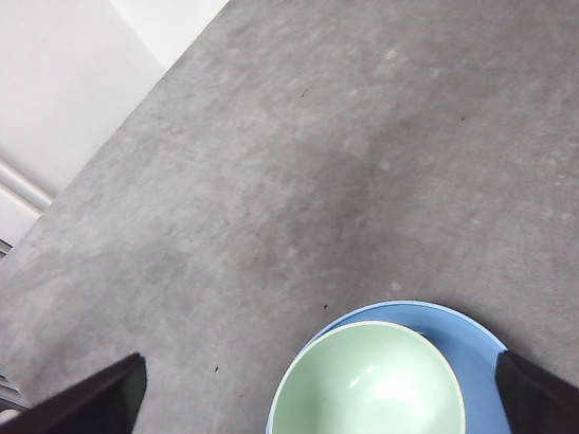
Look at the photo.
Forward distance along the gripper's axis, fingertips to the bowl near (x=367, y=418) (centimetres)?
That'd be 19.4 cm.
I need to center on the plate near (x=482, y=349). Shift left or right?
Looks like right.
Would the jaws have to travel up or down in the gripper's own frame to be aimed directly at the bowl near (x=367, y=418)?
It's down in the gripper's frame.
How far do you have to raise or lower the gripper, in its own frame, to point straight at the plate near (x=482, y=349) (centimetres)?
Move 11.9 cm down.
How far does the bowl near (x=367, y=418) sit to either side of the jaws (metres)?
0.036 m to the right, more or less.
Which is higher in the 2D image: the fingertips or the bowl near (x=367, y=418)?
The fingertips are higher in the 2D image.
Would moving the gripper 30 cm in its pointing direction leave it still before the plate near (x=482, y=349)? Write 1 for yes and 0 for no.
0
